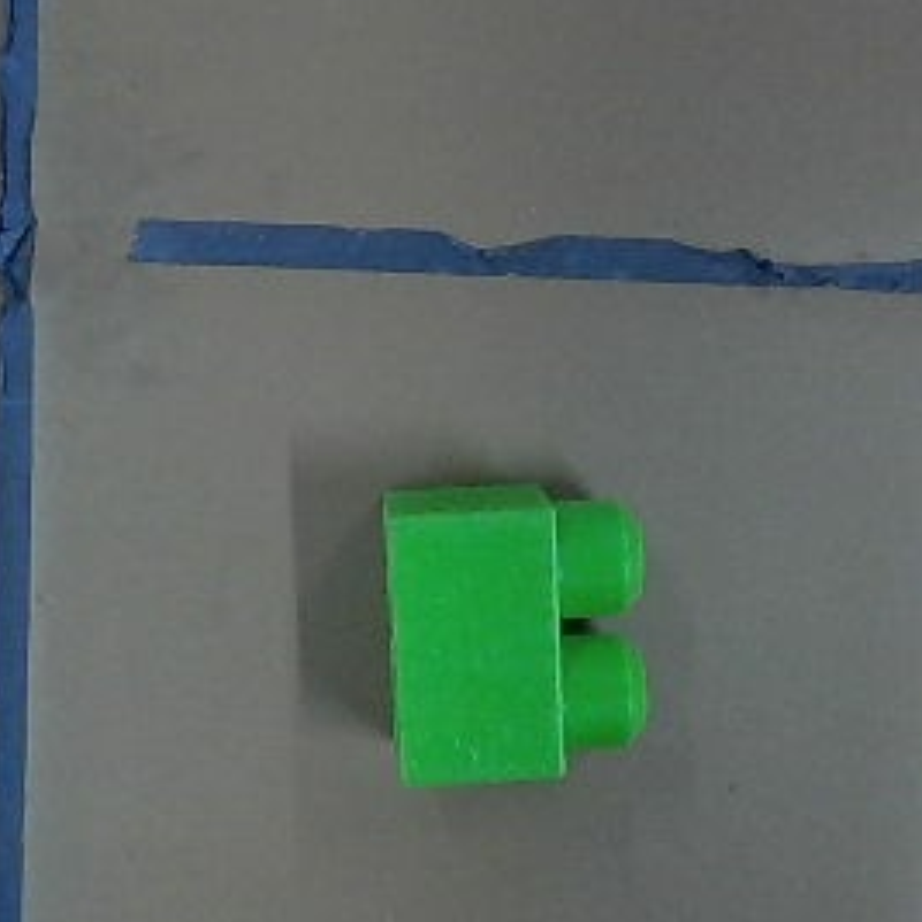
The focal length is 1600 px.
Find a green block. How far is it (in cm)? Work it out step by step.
Position in the image: (488, 561)
Opposite edges: (510, 488), (525, 778)
Apparent size = √((525 - 510)² + (778 - 488)²) = 290 px
Real size ≈ 6.5 cm
Depth = focal length × real size / apparent size = 1600 × 6.5 / 290 = 35.9 cm
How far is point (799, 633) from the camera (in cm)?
38.8
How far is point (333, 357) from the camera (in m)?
0.378
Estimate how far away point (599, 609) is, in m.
0.363
